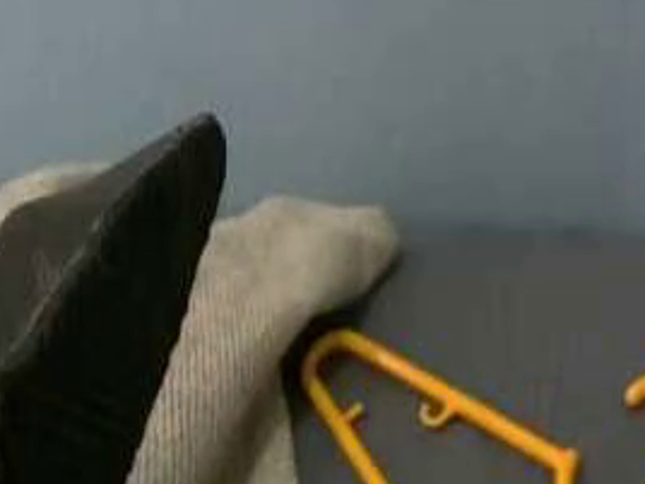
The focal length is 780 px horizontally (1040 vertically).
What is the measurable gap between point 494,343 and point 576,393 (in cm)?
7.7

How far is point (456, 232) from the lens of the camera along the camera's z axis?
73.1cm

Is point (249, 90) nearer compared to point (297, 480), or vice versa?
point (297, 480)

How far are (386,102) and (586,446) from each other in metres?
0.322

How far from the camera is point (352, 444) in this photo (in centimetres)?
53.8

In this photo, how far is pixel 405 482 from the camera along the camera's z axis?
0.519 m

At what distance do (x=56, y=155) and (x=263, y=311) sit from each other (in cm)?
41.8

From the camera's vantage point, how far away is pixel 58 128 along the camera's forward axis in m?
0.888

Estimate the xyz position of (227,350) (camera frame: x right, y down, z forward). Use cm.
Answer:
(-5.9, 5.2, 54.1)

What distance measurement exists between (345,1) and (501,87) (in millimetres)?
154

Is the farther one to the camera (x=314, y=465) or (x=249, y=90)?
(x=249, y=90)

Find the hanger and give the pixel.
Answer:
[506,429]

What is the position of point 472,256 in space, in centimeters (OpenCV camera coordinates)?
(13.5, 1.0, 69.5)

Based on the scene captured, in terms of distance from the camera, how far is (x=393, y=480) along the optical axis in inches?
20.58

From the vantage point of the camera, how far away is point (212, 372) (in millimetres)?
532

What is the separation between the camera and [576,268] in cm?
65.5

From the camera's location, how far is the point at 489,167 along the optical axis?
28.27 inches

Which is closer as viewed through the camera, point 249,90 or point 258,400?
point 258,400
